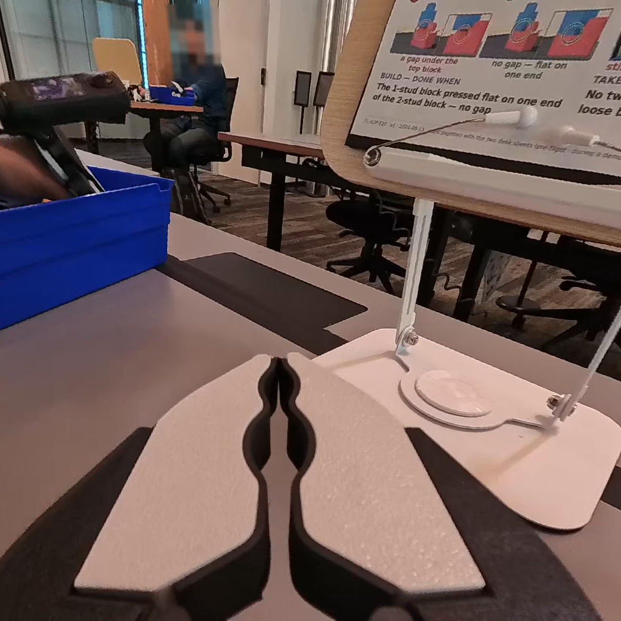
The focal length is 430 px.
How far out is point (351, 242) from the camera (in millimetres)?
3734

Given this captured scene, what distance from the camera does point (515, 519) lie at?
72 mm

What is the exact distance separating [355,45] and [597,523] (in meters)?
0.36

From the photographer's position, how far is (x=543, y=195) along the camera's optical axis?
0.25 metres

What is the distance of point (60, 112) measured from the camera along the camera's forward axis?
43.1cm

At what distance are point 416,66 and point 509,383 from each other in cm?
25.3

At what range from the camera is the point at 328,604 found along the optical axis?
6.5 cm

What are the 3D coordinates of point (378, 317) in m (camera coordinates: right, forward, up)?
(0.074, 0.500, -0.015)

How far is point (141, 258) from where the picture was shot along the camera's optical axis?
1.747 ft

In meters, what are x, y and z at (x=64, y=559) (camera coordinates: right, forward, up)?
(-0.039, 0.059, -0.039)

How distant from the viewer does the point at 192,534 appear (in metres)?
0.07

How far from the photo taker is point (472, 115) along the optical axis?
297 mm

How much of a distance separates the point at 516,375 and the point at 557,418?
8.6 cm

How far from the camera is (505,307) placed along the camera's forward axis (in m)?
2.59

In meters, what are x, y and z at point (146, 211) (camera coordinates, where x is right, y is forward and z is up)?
(-0.195, 0.517, 0.107)
